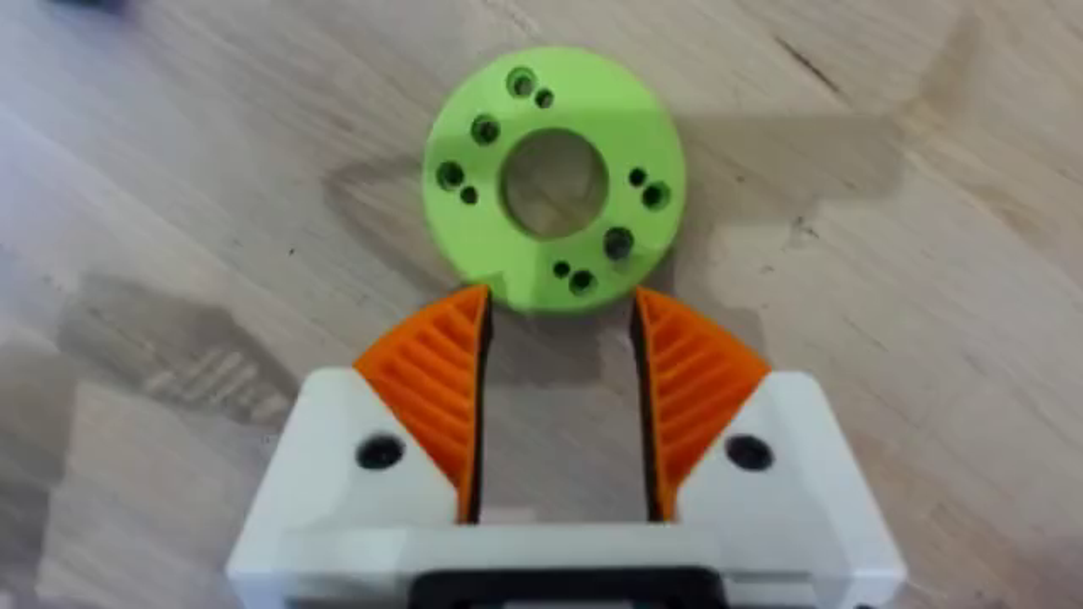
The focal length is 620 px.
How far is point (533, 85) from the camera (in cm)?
20.6
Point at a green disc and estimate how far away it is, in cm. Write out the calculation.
Pixel: (544, 90)
Edges: (554, 48), (554, 310)
Size in the image = 310 − 48 = 262 px
Physical size ≈ 8.6 cm
Depth = focal length × physical size / size in the image = 620 × 8.6 / 262 = 20.4 cm
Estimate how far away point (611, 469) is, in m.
0.245
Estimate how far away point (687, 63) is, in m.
0.218
